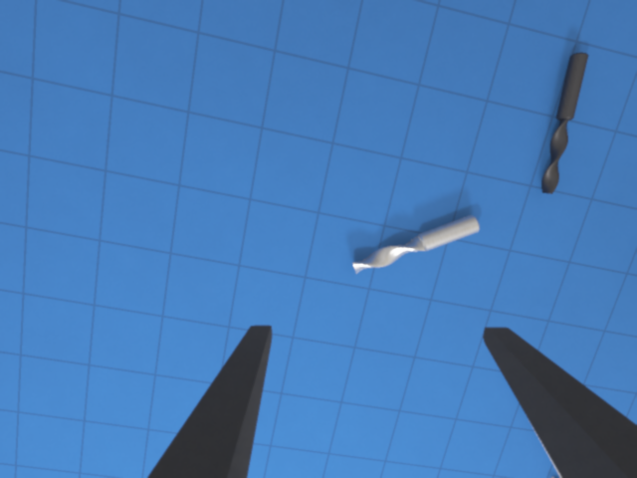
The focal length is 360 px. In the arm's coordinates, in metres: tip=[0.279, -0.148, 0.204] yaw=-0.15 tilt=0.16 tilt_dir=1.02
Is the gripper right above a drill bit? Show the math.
Drill bit: pixel (421, 242)
Going straight down, the gripper lands at: (334, 238)
Error right in the image ≈ 0.055 m
Error up in the image ≈ -0.001 m
Image right, in the arm's axes = (cos(yaw), sin(yaw)) = (cos(-0.15), sin(-0.15)) = (0.989, -0.149)
Image up, in the arm's axes = (-sin(yaw), cos(yaw)) = (0.149, 0.989)
Move = error right × image right + error up × image up = 0.055 × (0.989, -0.149) + (-0.001) × (0.149, 0.989) = (0.054, -0.009) m
Goal = tip + move = (0.279, -0.148) + (0.054, -0.009) = (0.333, -0.157) m
Length of the move = √(0.054² + (-0.009)²) = 0.055 m
Lined up (within 0.02 m)? 0.055 ≥ 0.02, so no
